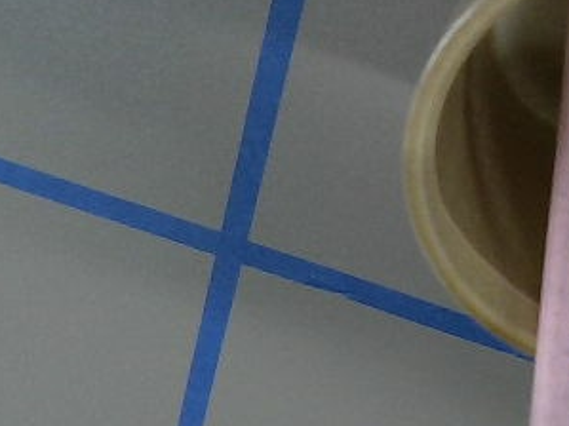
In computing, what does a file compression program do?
Makes files take up less space
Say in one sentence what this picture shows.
A grey surface is marked with two crossing strips of blue tape, with a tan, round-rimmed container and a pink strip at the right edge.
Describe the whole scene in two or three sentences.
Two strips of blue tape cross on a plain grey surface. On the right is part of a hollow tan container with a rounded rim, seen from above. A pale pink strip runs up the right edge and covers part of the container.
Need to know the nearer one: the point at pixel 552,345 or the spot at pixel 457,385. Answer in a sentence.
That would be the point at pixel 552,345.
Depth of the spot at pixel 248,29 from the viewer in centimetres? Tell me briefly.
Somewhere near 28.1 centimetres.
Estimate the camera's range to the spot at pixel 242,189. [centimetres] Tell me briefly.
Roughly 30.6 centimetres from the viewpoint.
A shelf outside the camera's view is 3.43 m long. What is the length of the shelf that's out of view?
The shelf is 3.43 m long.
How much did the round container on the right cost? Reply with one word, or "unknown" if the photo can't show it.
Unknown
